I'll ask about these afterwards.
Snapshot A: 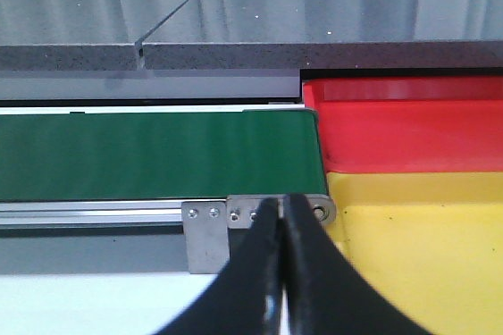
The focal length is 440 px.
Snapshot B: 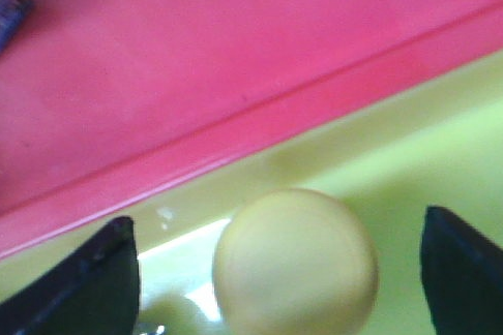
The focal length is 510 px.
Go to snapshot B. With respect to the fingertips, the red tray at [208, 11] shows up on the left side of the frame.
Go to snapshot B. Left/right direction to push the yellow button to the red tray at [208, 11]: left.
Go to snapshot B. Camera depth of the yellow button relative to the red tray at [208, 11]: closer.
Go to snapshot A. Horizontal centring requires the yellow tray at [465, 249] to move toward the left.
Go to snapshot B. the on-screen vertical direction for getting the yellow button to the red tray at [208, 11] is up
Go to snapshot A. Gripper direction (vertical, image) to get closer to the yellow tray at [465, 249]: down.
